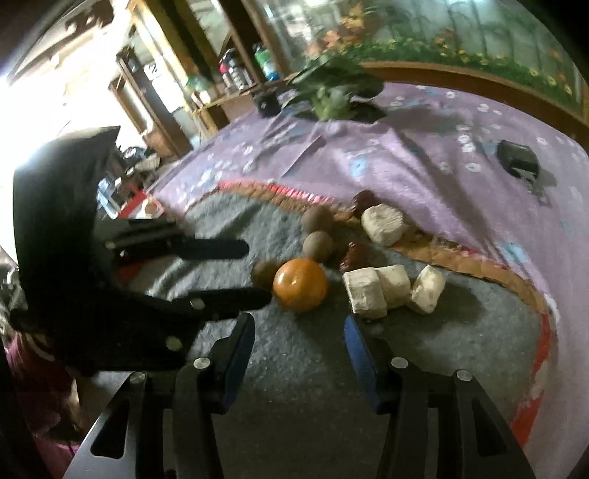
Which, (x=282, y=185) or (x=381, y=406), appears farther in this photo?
(x=282, y=185)

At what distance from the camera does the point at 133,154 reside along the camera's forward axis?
2.406m

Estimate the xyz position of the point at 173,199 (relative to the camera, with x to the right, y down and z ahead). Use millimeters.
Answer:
(-222, -112, 355)

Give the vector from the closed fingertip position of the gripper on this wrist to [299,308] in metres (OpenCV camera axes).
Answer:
(0.001, -0.009, 0.004)

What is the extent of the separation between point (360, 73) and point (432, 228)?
252mm

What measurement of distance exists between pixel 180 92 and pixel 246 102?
1.036 meters

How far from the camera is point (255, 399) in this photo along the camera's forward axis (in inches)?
4.72

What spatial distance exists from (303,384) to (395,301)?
0.070 metres

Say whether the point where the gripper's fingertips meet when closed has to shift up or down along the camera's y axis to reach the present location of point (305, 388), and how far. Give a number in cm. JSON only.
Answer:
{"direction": "down", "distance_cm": 3.6}

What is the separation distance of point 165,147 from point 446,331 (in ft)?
14.400

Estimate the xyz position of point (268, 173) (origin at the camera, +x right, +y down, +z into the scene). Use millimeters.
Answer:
(-36, -114, 275)

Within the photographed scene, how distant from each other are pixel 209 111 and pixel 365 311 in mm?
2316

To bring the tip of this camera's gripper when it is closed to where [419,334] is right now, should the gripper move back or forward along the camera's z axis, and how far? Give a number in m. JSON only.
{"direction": "back", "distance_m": 0.019}

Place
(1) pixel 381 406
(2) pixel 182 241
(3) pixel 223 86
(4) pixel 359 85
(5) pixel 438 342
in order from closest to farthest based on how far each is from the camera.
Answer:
1. (1) pixel 381 406
2. (5) pixel 438 342
3. (2) pixel 182 241
4. (4) pixel 359 85
5. (3) pixel 223 86

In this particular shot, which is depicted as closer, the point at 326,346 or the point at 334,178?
the point at 326,346

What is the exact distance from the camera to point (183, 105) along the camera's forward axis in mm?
1667

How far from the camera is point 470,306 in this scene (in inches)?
4.05

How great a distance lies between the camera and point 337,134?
0.900 feet

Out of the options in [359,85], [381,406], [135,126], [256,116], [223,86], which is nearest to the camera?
[381,406]

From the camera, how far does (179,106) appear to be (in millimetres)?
3166

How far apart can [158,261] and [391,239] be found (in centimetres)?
25.1

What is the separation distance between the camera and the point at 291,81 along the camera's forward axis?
27.9 cm

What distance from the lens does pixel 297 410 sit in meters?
0.109

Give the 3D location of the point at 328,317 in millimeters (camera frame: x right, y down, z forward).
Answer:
(20, 34, 138)

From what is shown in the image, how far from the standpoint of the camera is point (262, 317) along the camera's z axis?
6.03 inches

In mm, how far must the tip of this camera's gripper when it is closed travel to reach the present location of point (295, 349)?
17

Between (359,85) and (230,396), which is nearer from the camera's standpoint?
(230,396)
